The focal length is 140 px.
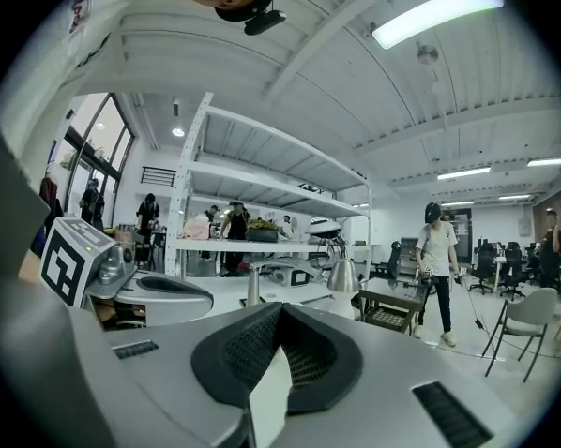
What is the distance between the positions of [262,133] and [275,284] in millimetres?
1245

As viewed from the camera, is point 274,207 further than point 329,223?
Yes

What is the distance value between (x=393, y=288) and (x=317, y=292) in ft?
2.476

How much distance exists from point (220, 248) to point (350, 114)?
7.534ft

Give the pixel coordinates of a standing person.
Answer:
[442, 273]

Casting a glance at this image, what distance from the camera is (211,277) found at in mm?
1169

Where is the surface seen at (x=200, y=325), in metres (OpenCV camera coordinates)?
(-0.045, 0.056, 0.062)

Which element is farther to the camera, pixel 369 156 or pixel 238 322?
pixel 369 156

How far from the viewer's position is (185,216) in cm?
107.4

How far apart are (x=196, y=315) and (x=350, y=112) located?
2429 mm

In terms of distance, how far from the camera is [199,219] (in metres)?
0.804

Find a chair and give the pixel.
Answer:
(525,320)

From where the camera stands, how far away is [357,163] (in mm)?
2561

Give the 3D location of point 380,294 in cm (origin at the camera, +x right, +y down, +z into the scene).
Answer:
(80.1, 56.5, 91.4)

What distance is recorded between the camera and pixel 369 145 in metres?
2.072

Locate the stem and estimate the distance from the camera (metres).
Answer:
(254, 286), 0.297 metres

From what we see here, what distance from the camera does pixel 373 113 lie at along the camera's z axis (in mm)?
1471

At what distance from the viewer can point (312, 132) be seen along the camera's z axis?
6.849 feet

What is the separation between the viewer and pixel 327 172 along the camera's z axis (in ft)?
4.915

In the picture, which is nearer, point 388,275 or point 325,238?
point 325,238
